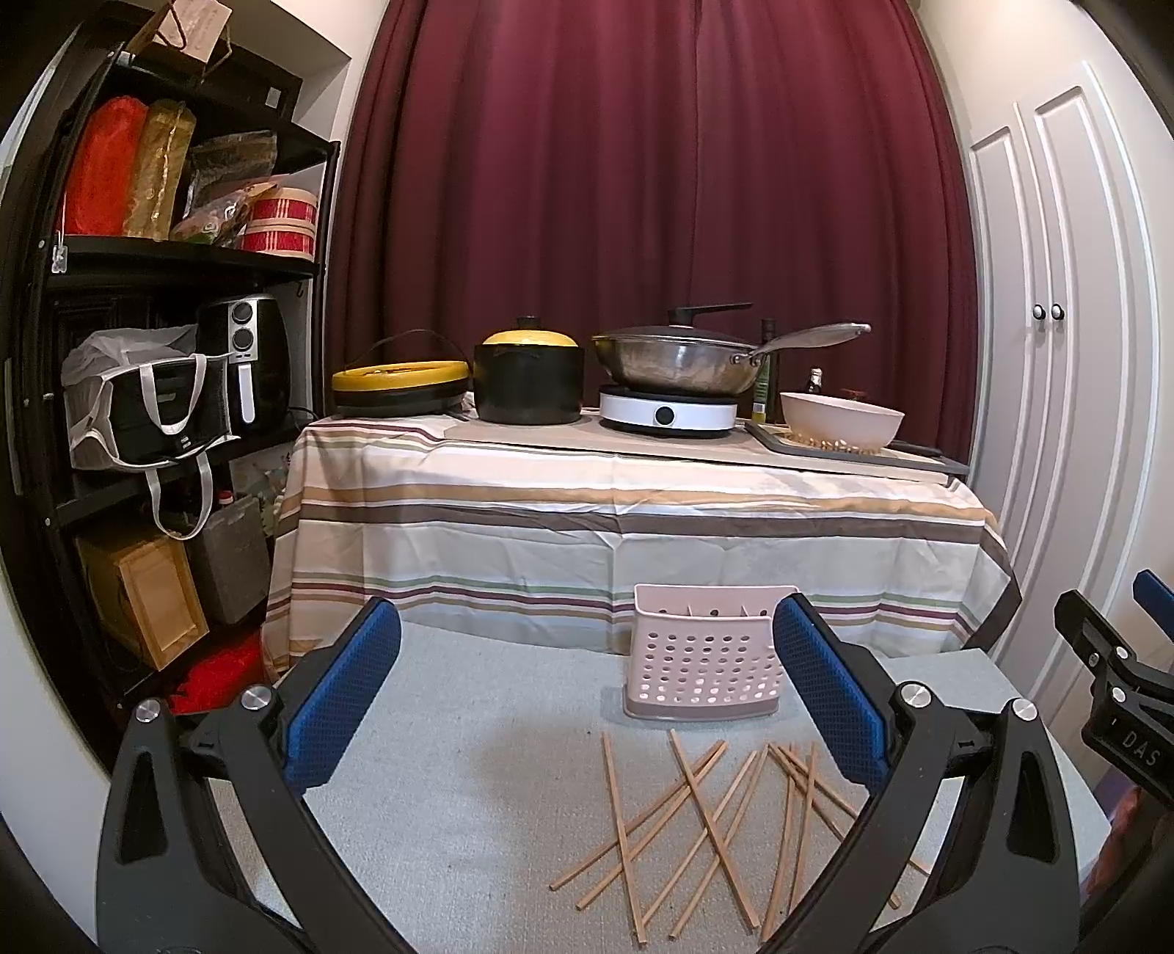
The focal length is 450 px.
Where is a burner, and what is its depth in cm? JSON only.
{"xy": [662, 415], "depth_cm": 70.1}
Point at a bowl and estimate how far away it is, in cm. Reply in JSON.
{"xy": [841, 422], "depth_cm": 62.8}
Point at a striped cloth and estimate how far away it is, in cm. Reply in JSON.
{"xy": [523, 544], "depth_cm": 66.0}
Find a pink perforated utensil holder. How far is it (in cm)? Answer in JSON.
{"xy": [703, 660], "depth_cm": 42.8}
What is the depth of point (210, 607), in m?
0.637
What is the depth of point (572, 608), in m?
0.673
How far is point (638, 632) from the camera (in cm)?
42.8
